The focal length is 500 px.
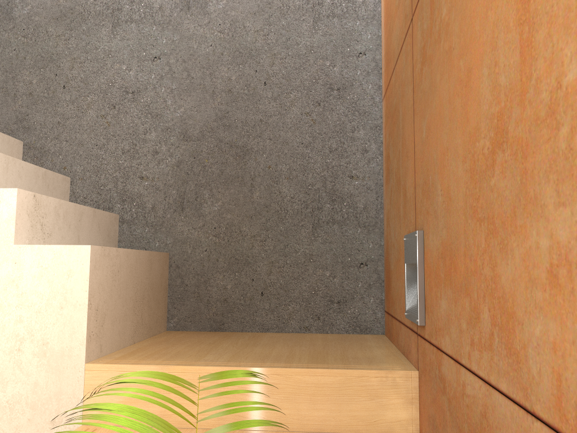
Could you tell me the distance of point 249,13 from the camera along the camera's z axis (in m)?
2.44

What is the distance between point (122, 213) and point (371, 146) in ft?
4.00

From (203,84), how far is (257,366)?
1467mm

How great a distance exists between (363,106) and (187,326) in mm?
1317

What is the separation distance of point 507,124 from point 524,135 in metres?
0.07

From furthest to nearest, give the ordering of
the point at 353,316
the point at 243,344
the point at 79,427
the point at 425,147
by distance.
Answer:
the point at 353,316
the point at 243,344
the point at 79,427
the point at 425,147

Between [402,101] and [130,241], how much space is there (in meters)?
1.40

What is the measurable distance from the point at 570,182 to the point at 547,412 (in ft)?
0.94

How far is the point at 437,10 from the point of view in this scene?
122 cm

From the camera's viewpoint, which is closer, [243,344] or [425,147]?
[425,147]

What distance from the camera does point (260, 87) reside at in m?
2.40

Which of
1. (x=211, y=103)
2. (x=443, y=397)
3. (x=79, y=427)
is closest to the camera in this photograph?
(x=443, y=397)

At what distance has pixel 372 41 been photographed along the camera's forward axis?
2388mm

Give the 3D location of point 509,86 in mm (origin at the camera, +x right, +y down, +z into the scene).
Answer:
(331, -194, 747)

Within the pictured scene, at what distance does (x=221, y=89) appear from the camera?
2.42 meters

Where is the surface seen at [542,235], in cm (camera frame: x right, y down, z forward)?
(32, 2, 63)

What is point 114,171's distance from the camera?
7.91ft

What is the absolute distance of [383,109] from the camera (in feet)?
7.59

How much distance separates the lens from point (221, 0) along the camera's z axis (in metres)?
2.46

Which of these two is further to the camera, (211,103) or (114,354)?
(211,103)

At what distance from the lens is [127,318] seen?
1.85 metres

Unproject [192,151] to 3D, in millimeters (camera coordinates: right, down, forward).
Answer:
(-457, -309, 2392)
